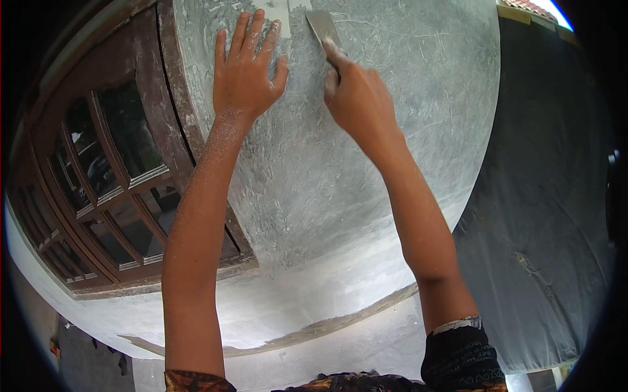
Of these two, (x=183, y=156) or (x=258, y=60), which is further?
(x=183, y=156)

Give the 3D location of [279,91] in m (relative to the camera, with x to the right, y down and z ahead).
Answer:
(-0.048, -0.154, 0.248)

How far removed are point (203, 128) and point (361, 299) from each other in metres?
1.045

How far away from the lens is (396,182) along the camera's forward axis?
214 millimetres

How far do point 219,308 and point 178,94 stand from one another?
678mm

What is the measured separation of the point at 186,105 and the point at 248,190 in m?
0.194

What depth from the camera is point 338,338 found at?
4.138ft

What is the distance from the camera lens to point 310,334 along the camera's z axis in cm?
114.2

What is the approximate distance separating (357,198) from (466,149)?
0.438m

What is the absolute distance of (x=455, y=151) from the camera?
49.9 cm

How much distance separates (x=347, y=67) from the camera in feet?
0.630

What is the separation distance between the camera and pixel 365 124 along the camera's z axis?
199 mm

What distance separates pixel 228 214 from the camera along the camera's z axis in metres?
0.424

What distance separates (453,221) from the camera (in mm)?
788

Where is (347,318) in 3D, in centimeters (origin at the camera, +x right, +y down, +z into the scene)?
(21.7, 76.7, 113.1)

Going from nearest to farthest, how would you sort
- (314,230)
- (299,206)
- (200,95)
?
(200,95) → (299,206) → (314,230)

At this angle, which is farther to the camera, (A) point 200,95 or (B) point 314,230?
(B) point 314,230

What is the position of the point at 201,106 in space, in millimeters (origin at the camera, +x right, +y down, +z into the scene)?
(-169, -142, 244)

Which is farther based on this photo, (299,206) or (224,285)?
(224,285)

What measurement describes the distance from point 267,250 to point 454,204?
2.437ft

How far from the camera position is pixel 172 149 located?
29.0 centimetres

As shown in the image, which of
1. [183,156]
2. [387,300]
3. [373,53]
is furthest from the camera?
[387,300]

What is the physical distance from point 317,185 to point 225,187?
0.211 m
